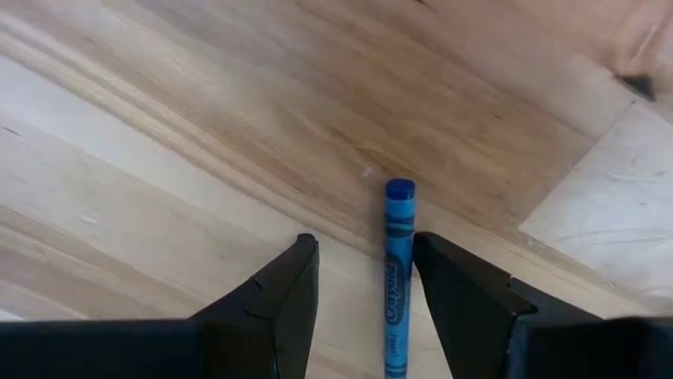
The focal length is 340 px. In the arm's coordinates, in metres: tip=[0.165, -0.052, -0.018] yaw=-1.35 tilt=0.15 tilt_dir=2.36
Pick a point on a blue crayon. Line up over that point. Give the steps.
Blue crayon: at (401, 187)
Spot straight below the gripper: (376, 247)
Error right in the image ≈ 0.006 m
Error up in the image ≈ 0.024 m
Image right, in the arm's axes = (cos(yaw), sin(yaw)) = (cos(-1.35), sin(-1.35)) = (0.219, -0.976)
Image up, in the arm's axes = (-sin(yaw), cos(yaw)) = (0.976, 0.219)
Move = error right × image right + error up × image up = 0.006 × (0.219, -0.976) + 0.024 × (0.976, 0.219) = (0.025, -0.001) m
New position = tip + move = (0.165, -0.052) + (0.025, -0.001) = (0.190, -0.053) m
Distance to move = √(0.025² + (-0.001)²) = 0.025 m
Lined up already (within 0.02 m)? 0.025 ≥ 0.02, so no
